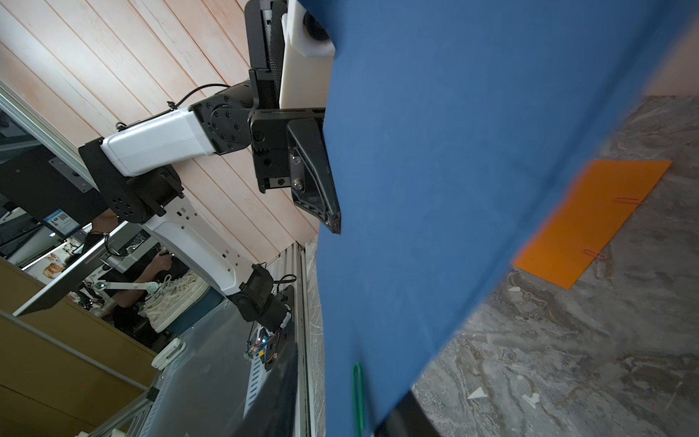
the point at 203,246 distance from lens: 43 cm.
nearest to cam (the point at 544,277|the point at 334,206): The point at 334,206.
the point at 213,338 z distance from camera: 74 cm.
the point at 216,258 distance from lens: 44 cm.
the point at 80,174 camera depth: 67 cm.
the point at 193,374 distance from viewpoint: 66 cm.
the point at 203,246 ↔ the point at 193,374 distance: 45 cm.
